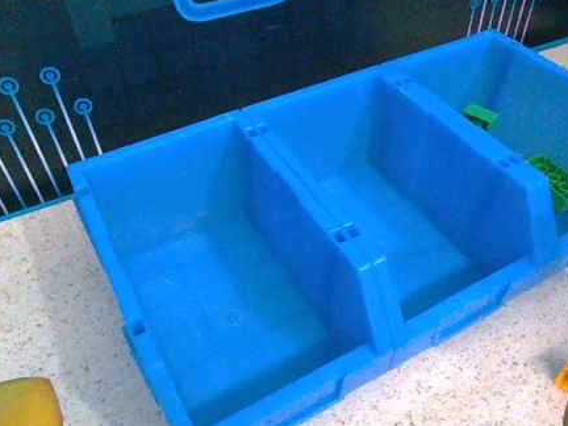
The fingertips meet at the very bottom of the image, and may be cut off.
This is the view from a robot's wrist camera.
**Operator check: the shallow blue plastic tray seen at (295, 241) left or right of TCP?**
Pretty sure it's left.

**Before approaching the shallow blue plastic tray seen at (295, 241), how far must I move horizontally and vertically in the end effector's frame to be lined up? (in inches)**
The sideways and vertical offset from the gripper's axis to the shallow blue plastic tray seen at (295, 241) is 0.5 inches to the left and 5.1 inches down.

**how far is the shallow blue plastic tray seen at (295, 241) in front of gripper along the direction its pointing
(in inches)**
The shallow blue plastic tray seen at (295, 241) is 11.5 inches ahead.

